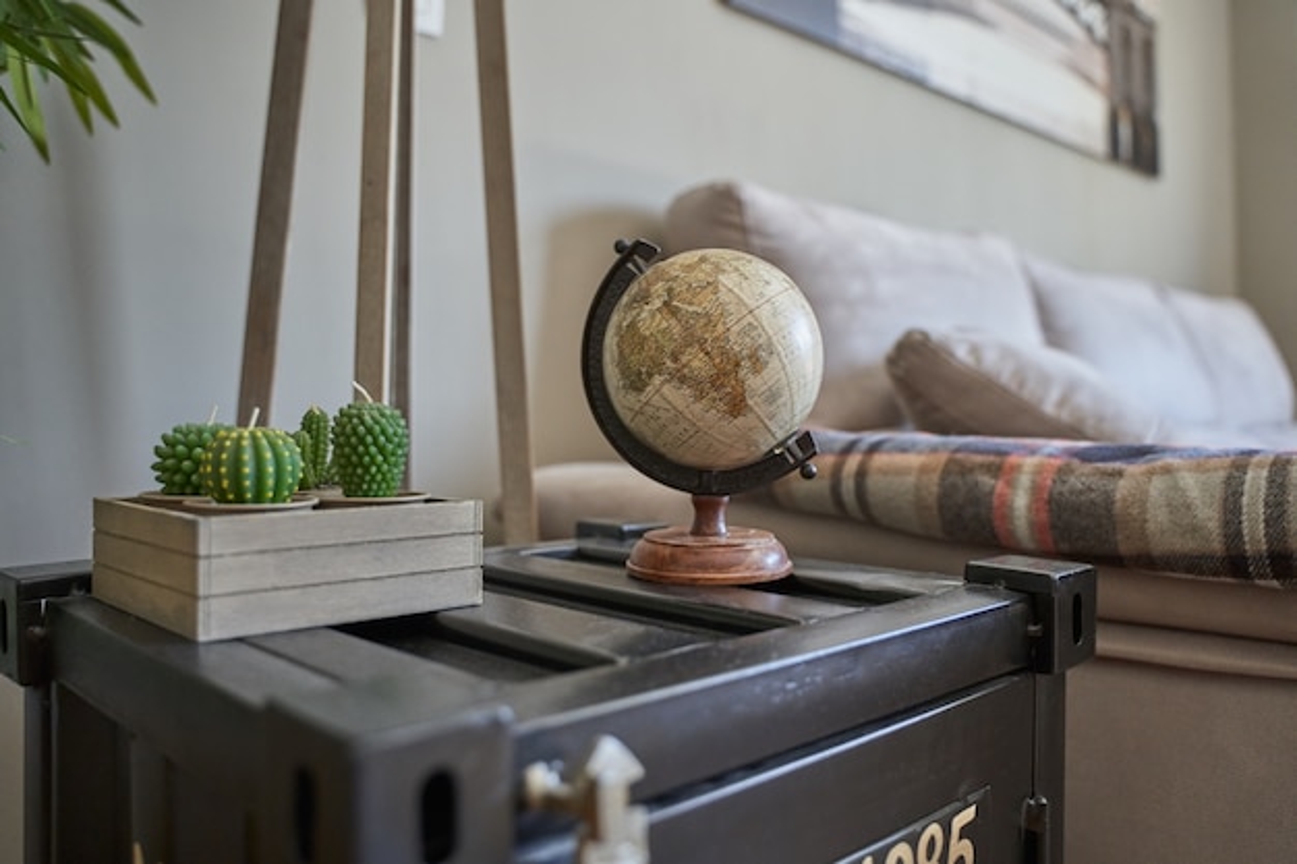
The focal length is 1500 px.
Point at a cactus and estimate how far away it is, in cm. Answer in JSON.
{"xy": [369, 448], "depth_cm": 90.4}
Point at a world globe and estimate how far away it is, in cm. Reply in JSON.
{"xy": [703, 398], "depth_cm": 95.1}
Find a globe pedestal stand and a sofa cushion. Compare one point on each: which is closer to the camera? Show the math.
Globe pedestal stand: pixel (709, 552), depth ≈ 99.5 cm
Sofa cushion: pixel (860, 282), depth ≈ 174.6 cm
Depths: 99.5 < 174.6
Answer: globe pedestal stand
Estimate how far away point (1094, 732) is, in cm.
118.0
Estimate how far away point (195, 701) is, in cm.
75.5
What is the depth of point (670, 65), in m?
1.801
